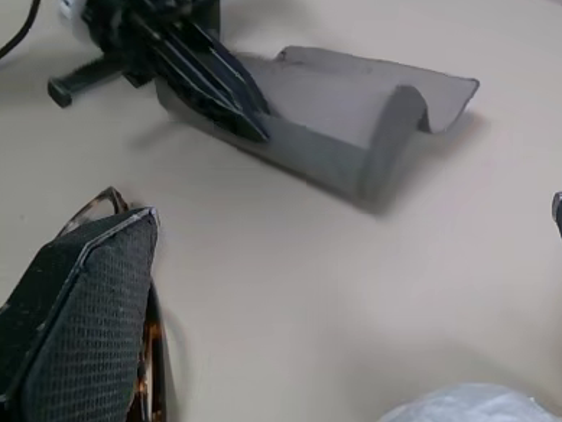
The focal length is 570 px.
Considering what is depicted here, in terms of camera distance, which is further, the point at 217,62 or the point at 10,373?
the point at 217,62

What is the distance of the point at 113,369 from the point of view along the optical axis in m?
0.079

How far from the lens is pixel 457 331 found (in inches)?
9.46

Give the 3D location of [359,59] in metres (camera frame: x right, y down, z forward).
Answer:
(0.053, -0.102, 0.379)

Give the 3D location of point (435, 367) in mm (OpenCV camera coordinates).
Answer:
(62, 63, 227)

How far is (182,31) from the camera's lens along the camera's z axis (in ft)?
0.970

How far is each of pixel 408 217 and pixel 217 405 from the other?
0.134 metres

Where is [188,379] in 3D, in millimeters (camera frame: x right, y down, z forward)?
(-36, 66, 227)

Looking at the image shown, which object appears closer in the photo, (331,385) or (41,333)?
(41,333)

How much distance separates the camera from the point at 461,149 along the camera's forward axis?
0.333 metres

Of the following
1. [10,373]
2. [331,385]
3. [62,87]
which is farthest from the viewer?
[62,87]

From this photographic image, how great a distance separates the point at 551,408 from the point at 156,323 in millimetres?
160

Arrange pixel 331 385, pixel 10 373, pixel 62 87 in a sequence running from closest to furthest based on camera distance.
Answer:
pixel 10 373, pixel 331 385, pixel 62 87

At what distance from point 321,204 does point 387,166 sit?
0.131 feet

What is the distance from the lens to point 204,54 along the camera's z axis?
299mm

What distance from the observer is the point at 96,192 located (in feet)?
1.012

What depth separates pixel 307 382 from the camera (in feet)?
0.739

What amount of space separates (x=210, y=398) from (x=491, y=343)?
117 millimetres

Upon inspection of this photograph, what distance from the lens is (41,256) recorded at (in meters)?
0.076

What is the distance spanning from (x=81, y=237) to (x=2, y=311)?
16mm

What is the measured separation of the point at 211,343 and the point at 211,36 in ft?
0.535

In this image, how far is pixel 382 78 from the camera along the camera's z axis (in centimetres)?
35.8

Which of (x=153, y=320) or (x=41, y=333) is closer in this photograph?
(x=41, y=333)
